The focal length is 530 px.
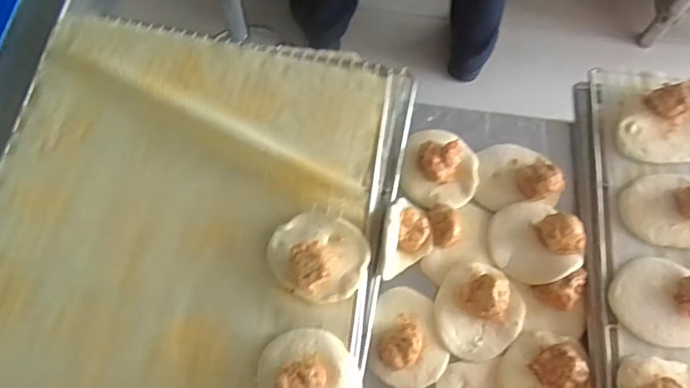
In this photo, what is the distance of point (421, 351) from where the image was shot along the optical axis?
20.66 inches

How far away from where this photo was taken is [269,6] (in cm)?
152.7

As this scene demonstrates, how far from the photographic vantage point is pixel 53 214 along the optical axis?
1.695ft

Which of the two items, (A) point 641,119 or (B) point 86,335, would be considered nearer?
(B) point 86,335

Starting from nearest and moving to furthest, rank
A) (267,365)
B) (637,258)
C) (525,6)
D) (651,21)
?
(267,365), (637,258), (651,21), (525,6)

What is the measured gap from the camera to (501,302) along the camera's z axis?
524mm

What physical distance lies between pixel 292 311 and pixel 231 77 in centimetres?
26.7

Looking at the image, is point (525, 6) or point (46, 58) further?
point (525, 6)

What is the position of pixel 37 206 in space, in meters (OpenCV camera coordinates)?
(-0.314, 0.013, 0.518)

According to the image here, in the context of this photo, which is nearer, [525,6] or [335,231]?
[335,231]

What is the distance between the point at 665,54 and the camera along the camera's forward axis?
1714 mm

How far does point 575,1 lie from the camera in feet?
5.41

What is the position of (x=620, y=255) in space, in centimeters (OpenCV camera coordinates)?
(27.5, 6.2, 55.0)

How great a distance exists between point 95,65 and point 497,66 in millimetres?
1533

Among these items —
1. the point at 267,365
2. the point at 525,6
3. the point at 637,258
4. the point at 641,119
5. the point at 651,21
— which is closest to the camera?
the point at 267,365

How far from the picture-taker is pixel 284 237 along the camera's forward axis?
517 millimetres

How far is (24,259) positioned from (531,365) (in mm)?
506

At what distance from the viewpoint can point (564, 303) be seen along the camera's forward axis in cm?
52.9

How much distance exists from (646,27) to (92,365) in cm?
167.6

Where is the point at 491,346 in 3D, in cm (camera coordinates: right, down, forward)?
(14.4, 15.2, 53.5)

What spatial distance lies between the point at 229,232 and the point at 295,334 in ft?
0.40

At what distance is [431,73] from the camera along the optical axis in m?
1.75

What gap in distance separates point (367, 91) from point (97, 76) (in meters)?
0.30
